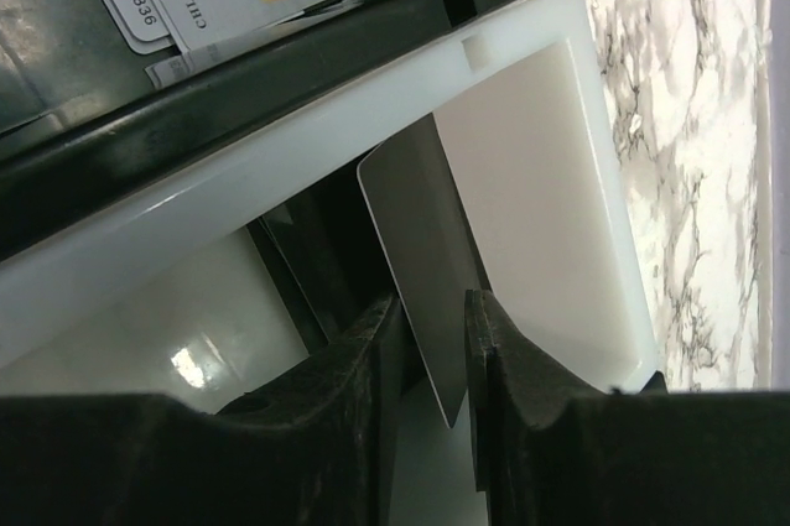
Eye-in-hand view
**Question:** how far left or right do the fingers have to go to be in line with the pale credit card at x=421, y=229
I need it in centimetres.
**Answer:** left 0.5

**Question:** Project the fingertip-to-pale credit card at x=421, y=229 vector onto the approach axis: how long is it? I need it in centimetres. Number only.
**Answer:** 2.9

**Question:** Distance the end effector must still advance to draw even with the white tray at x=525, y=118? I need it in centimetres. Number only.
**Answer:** 3.3

